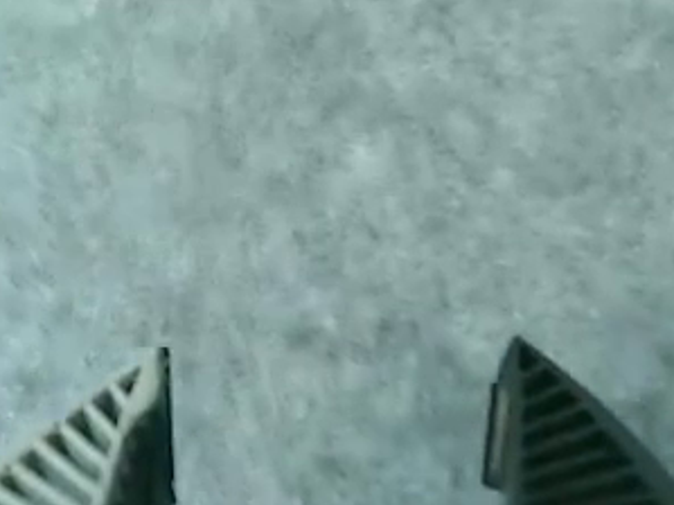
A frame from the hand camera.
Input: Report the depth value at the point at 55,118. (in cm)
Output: It's roughly 20.2 cm from the lens.
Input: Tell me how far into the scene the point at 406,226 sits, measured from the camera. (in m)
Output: I'd estimate 0.180 m.
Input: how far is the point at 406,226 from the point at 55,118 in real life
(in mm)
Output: About 76 mm apart.
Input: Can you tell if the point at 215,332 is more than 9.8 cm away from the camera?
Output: yes
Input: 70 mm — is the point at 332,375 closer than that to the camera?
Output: no
